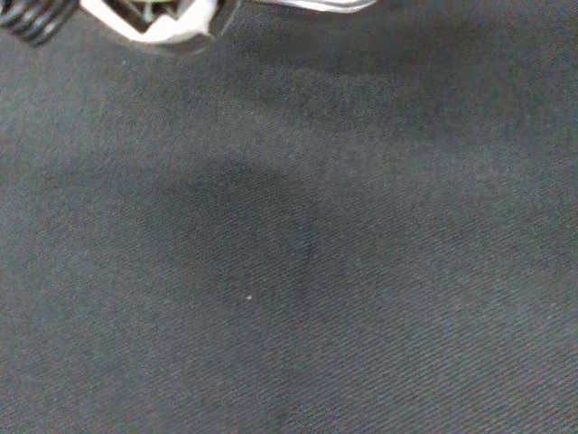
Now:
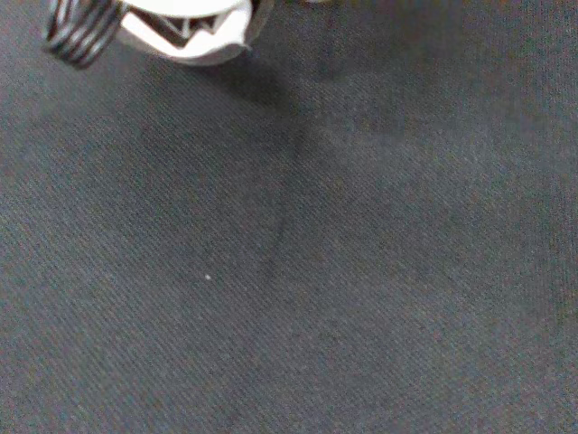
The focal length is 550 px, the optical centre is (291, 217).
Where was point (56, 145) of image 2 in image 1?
[113, 192]
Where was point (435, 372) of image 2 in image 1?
[453, 369]
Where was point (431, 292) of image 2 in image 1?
[444, 299]
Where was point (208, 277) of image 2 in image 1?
[249, 297]
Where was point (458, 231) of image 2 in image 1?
[465, 243]
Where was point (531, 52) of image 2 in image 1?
[523, 78]
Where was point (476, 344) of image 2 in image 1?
[487, 342]
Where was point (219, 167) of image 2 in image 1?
[253, 202]
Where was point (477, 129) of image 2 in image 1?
[477, 152]
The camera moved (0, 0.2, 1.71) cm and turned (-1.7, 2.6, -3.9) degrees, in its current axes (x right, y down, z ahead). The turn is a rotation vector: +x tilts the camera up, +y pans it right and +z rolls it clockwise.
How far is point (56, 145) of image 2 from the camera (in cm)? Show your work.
Same point in image 1: (113, 192)
Lens distortion: small
With the camera's turn undone = (113, 192) rotated by (1.7, -2.6, 3.9) degrees = (87, 162)
Disparity in x = 87 - 56 = 31 px
Pixels from centre = 87 - 291 = -204 px
Depth = (focal length * move right - pixels from centre * move ahead) / disparity = (550 * 0 - (-204) * 1.71) / 31 = (0 - (-348.84)) / 31 = 348.84 / 31 = 11.3 cm
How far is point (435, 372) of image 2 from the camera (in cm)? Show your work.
Same point in image 1: (453, 369)
Lens distortion: small
With the camera's turn undone = (453, 369) rotated by (1.7, -2.6, 3.9) degrees = (415, 359)
Disparity in x = 415 - 435 = -20 px
Pixels from centre = 415 - 291 = 124 px
Depth = (focal length * move right - pixels from centre * move ahead) / disparity = (550 * 0 - 124 * 1.71) / (-20) = (0 - 212.04) / (-20) = -212.04 / (-20) = 10.6 cm
